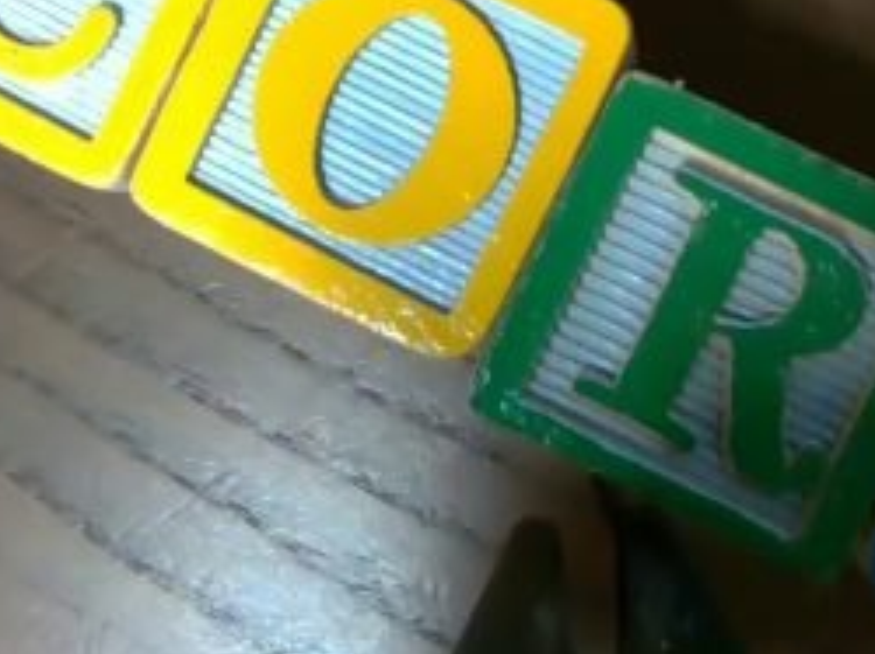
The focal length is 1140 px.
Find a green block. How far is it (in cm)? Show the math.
Pixel: (743, 299)
Edge pixels: (651, 494), (815, 157)
Span in the image = √((815 − 651)² + (494 − 157)²) = 375 px
True span ≈ 2.7 cm
Distance = focal length × true span ÷ span in the image = 1140 × 2.7 ÷ 375 = 8.2 cm
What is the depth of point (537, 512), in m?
0.111
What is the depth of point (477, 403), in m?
0.082
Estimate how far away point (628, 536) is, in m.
0.088
